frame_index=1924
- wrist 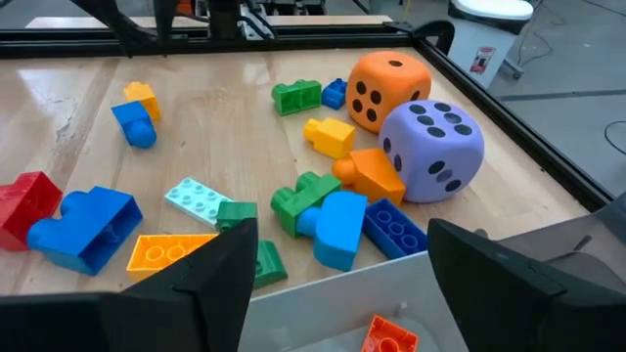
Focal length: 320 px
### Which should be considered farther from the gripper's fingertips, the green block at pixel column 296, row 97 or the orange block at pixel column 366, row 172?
the green block

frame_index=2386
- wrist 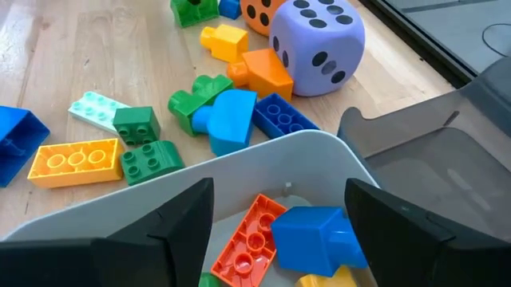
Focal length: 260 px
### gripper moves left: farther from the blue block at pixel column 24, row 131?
no

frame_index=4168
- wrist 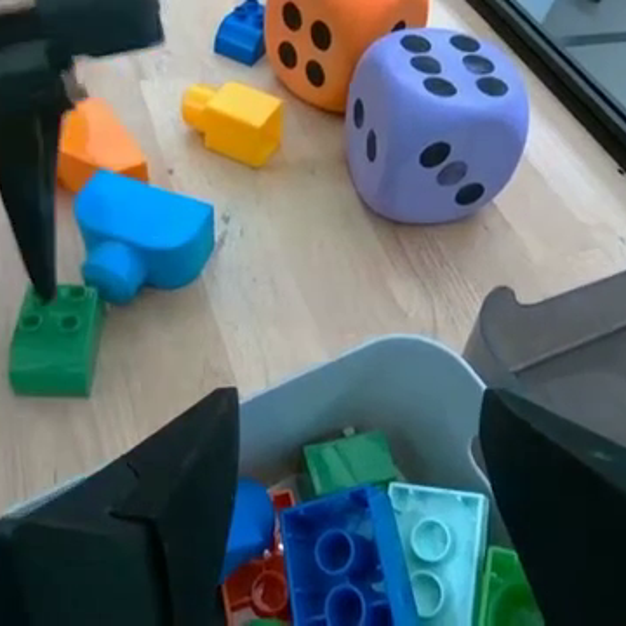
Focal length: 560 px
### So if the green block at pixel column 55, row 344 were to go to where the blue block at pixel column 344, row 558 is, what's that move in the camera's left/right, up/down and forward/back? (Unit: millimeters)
117 mm to the right, 60 mm down, 68 mm back

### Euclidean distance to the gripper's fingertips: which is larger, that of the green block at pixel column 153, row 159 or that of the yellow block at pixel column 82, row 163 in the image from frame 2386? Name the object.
the yellow block

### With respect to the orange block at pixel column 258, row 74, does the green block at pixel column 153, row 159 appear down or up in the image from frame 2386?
down

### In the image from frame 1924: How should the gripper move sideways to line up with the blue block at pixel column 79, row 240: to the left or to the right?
left

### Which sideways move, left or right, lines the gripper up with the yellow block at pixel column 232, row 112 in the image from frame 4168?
left

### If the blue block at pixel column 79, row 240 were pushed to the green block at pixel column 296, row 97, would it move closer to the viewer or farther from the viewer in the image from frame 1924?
farther

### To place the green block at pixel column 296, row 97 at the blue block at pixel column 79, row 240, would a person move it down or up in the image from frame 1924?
down

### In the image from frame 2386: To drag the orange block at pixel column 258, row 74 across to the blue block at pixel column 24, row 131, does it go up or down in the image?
down

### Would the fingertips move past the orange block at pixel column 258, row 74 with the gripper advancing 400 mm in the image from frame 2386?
yes

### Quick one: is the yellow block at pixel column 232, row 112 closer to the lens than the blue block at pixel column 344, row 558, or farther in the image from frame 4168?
farther

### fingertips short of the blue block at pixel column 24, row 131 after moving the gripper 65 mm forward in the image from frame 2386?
yes

